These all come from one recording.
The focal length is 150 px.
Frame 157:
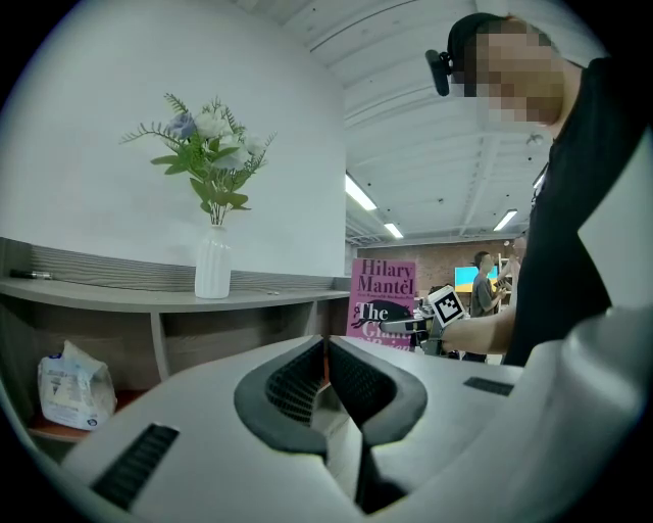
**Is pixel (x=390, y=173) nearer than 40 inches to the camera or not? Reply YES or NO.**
NO

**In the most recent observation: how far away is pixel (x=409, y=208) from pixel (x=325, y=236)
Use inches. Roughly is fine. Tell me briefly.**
Close to 122 inches.

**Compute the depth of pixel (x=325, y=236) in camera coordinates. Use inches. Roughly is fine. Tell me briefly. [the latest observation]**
Looks like 24 inches.

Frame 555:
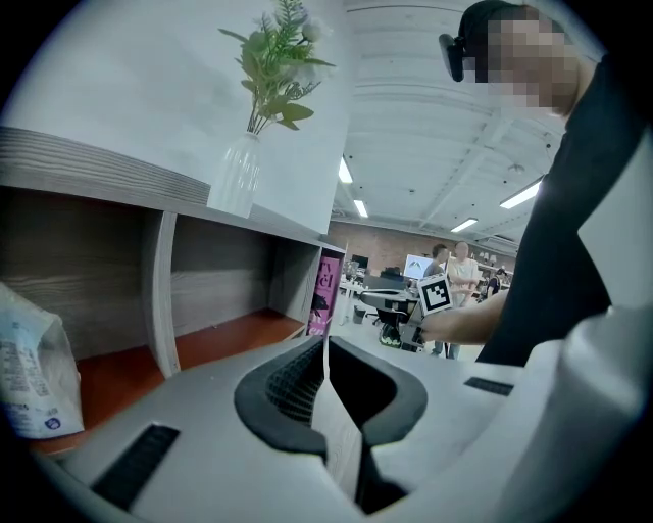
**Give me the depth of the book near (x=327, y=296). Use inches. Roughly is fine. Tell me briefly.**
Roughly 17 inches from the viewpoint.

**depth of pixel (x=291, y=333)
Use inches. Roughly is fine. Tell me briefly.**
Approximately 13 inches.

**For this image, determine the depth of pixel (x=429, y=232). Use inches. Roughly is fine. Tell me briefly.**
I'd say 155 inches.

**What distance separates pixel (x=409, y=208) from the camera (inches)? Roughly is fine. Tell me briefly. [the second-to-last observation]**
The depth is 116 inches.

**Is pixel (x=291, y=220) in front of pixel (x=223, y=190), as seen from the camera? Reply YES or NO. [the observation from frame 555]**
NO

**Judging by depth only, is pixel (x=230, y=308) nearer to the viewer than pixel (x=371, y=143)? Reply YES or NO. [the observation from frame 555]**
YES

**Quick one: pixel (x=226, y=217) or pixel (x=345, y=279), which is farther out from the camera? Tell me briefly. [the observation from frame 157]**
pixel (x=345, y=279)

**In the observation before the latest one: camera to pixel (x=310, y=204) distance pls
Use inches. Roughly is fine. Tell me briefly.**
Somewhere near 22 inches.

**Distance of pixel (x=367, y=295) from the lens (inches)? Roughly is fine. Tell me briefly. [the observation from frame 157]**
14 inches or so.

